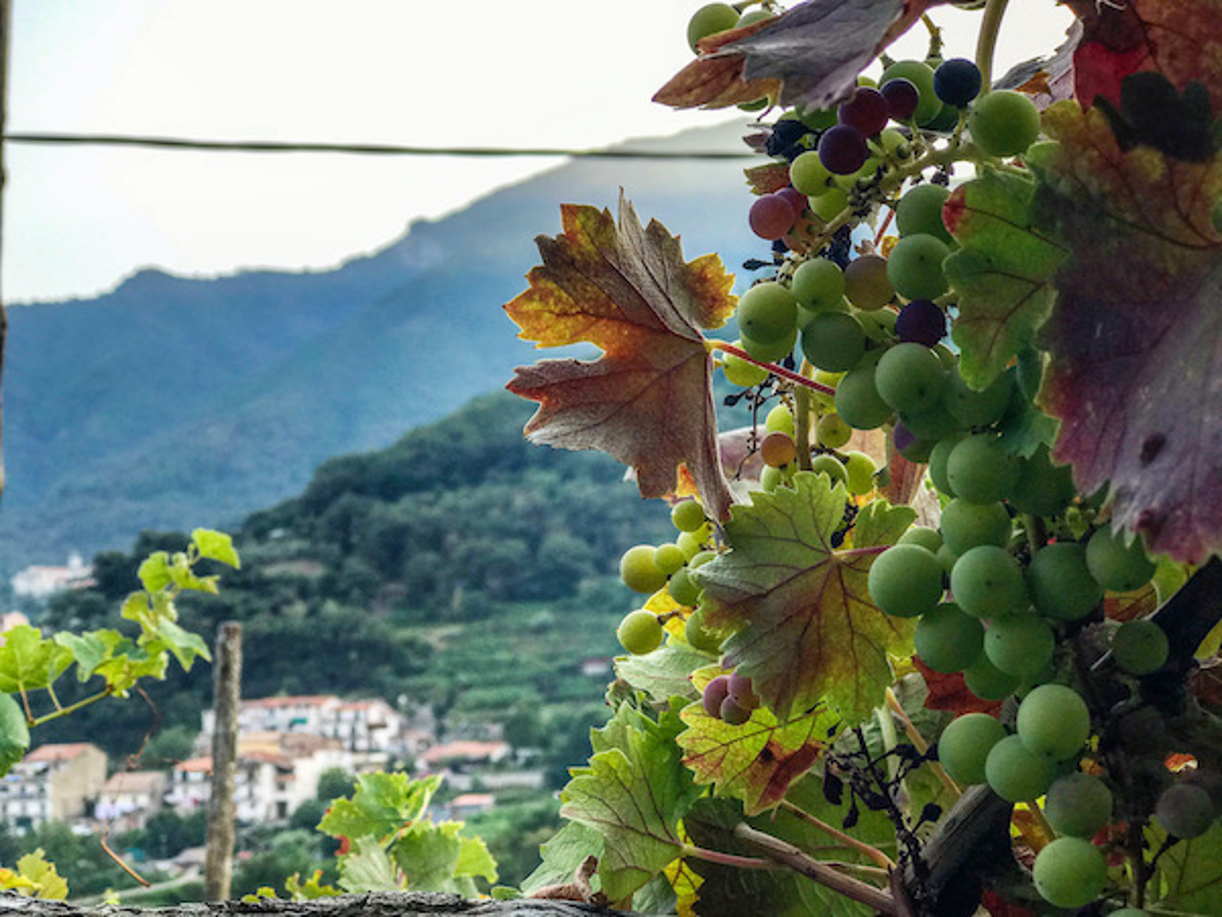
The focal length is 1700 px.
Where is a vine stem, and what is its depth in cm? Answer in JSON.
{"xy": [772, 367], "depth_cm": 41.8}
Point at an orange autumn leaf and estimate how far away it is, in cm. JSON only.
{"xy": [632, 341], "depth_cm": 42.0}
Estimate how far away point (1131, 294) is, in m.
0.34
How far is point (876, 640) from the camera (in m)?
0.41
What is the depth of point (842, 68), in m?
0.34
